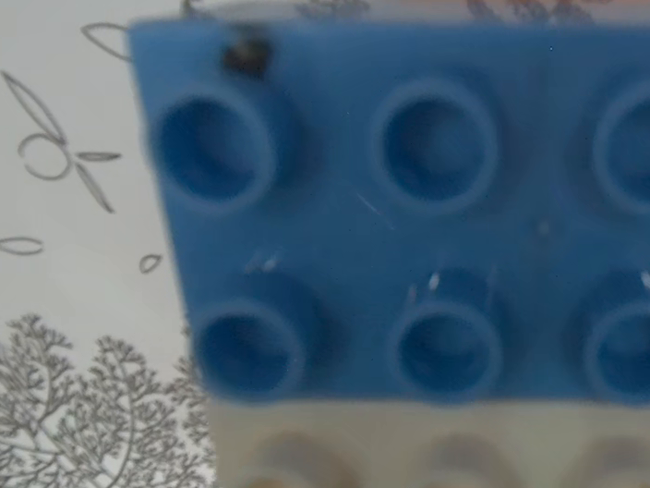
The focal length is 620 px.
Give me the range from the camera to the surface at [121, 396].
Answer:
approx. 0.109 m
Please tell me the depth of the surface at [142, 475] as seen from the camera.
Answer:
approx. 0.115 m
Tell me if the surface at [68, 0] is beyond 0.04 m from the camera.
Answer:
yep
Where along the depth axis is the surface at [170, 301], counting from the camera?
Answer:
approx. 0.100 m
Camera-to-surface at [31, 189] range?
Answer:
approx. 0.098 m
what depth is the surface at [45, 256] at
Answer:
approx. 0.102 m
